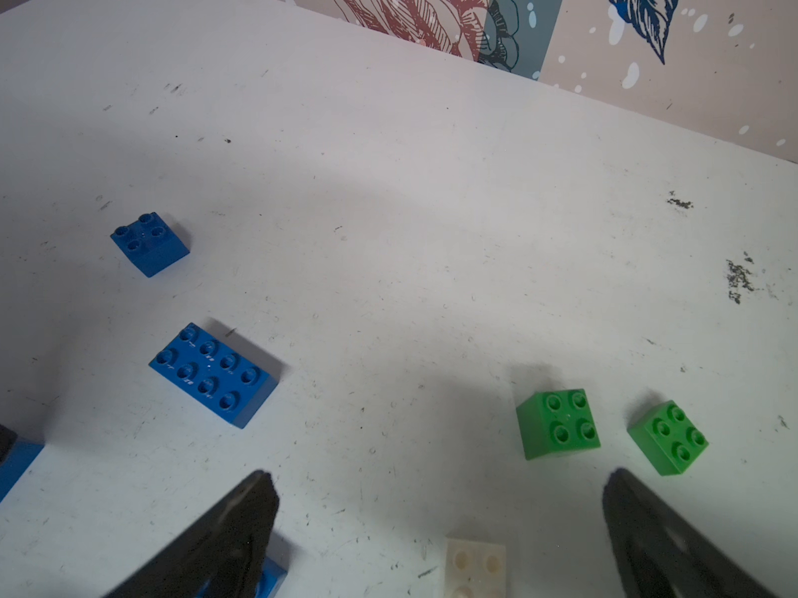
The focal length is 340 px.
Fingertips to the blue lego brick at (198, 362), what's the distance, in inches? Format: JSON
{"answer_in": 7}
